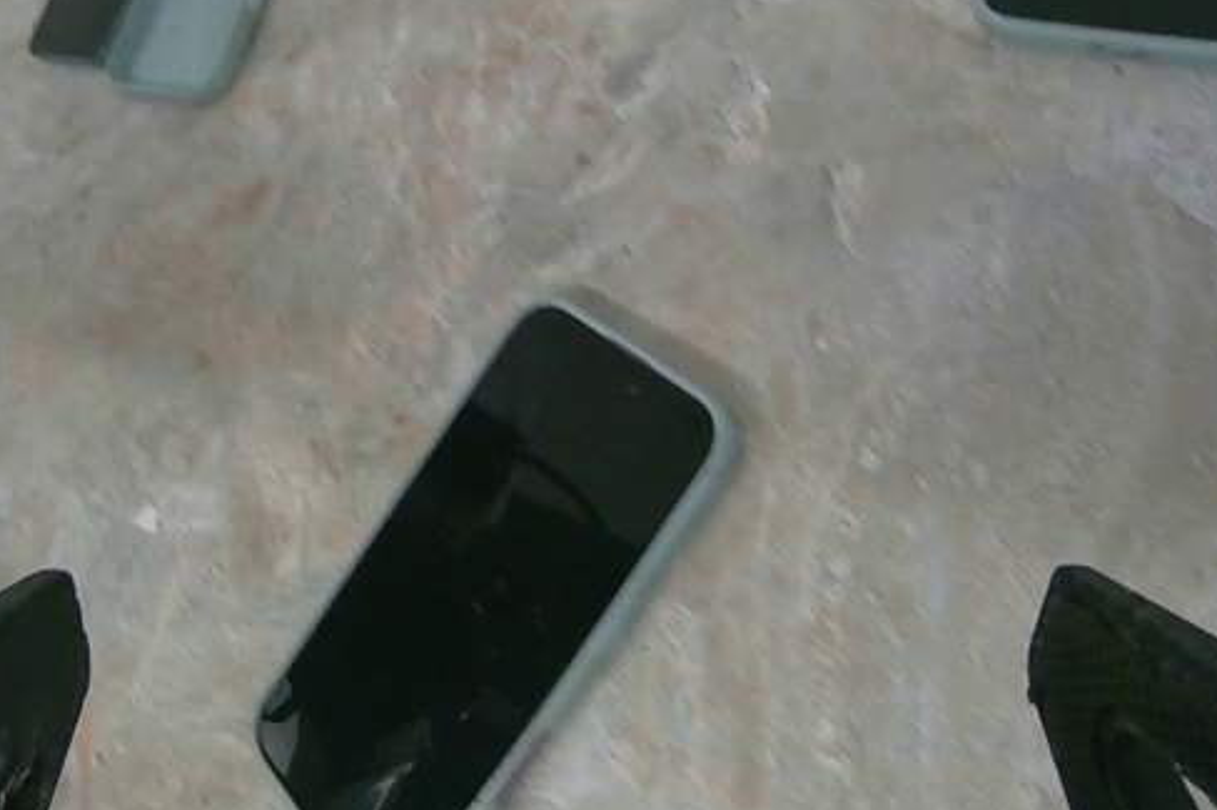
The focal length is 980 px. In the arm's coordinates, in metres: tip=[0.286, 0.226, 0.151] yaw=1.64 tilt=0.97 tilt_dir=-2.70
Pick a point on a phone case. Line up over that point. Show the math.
Phone case: at (495, 788)
Where the gripper would land: (873, 665)
Offset right in the picture ~ -0.088 m
Offset up in the picture ~ -0.026 m
Picture right, in the arm's axes = (cos(yaw), sin(yaw)) = (cos(1.64), sin(1.64)) = (-0.069, 0.998)
Picture up, in the arm's axes = (-sin(yaw), cos(yaw)) = (-0.998, -0.069)
Move = offset right * picture right + offset up * picture up = -0.088 * (-0.069, 0.998) + (-0.026) * (-0.998, -0.069) = (0.032, -0.086) m
Goal = tip + move = (0.286, 0.226) + (0.032, -0.086) = (0.318, 0.140) m
Distance to move = sqrt(0.032**2 + (-0.086)**2) = 0.092 m
Lined up before moving (within 0.02 m)? 0.092 >= 0.02, so no
